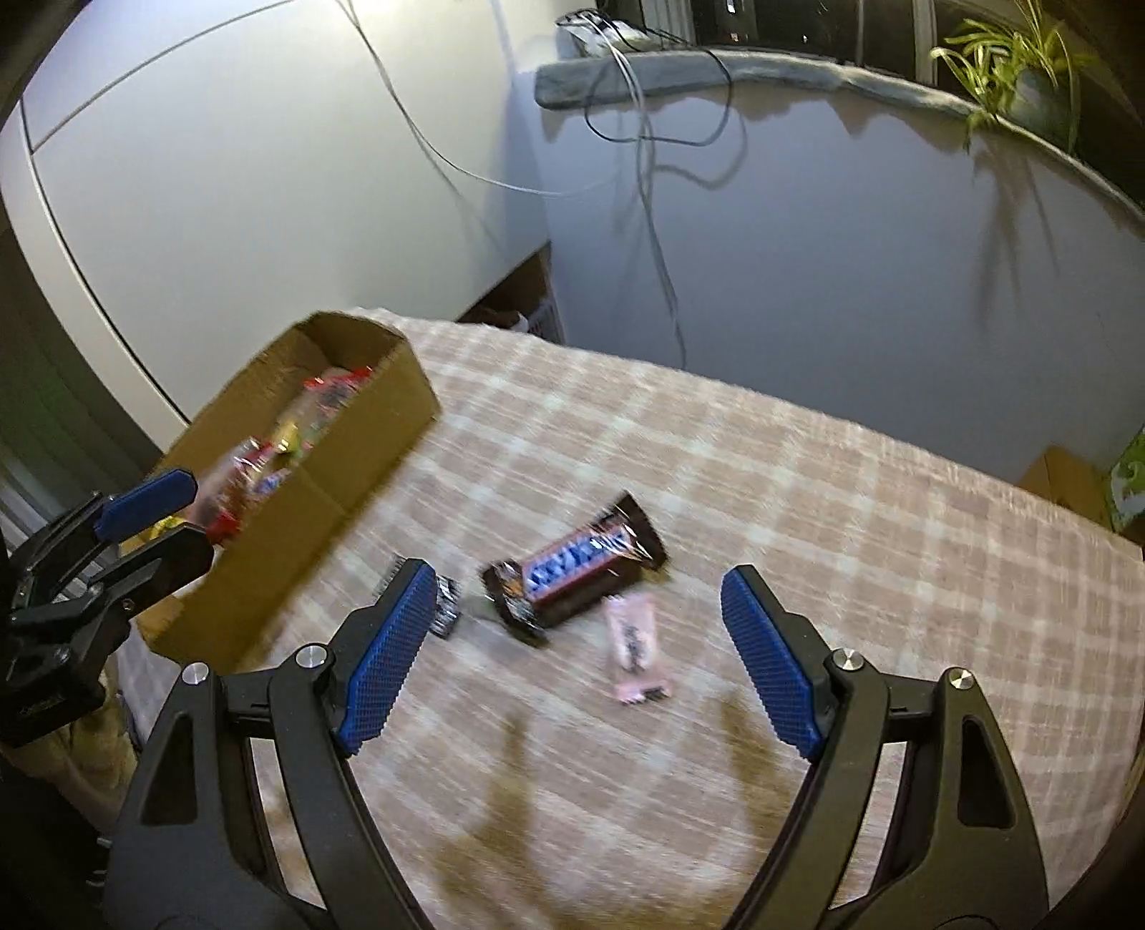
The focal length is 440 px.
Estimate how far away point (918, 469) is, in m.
0.199
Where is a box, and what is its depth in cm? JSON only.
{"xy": [212, 624], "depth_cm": 16.9}
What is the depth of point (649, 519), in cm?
21.8
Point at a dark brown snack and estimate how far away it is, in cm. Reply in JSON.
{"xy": [534, 592], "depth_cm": 18.5}
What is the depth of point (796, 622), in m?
0.082
